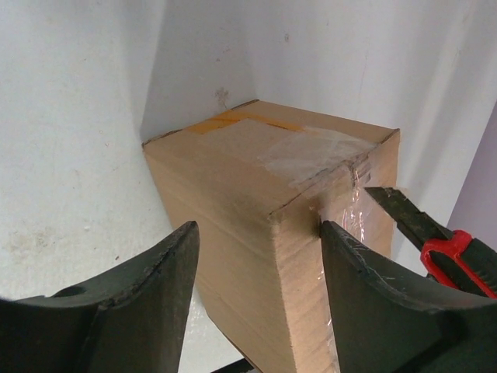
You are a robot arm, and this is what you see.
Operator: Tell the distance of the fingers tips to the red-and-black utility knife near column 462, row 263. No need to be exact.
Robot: approx. 83 mm
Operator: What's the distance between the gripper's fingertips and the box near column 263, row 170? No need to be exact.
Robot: approx. 26 mm
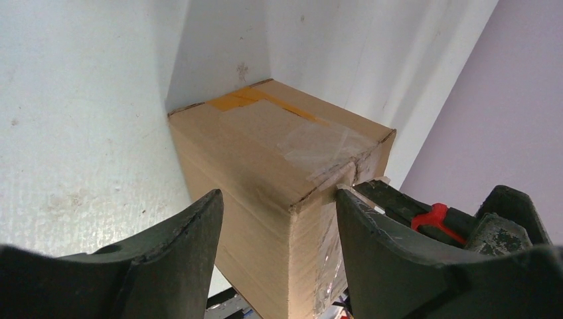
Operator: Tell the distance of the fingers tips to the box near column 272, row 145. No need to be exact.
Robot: approx. 30 mm
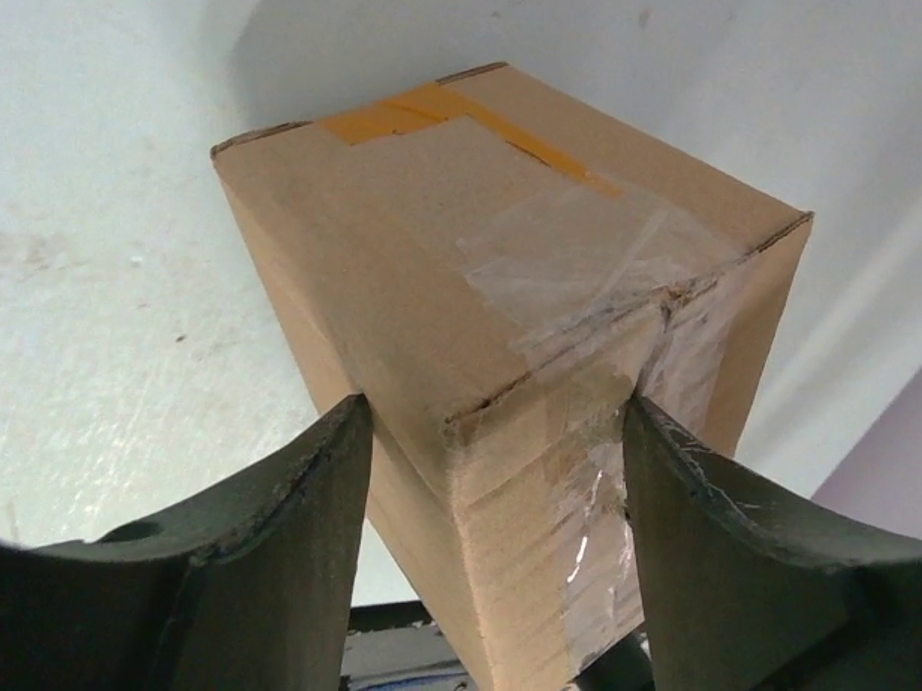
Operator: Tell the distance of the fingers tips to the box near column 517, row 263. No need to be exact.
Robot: approx. 35 mm
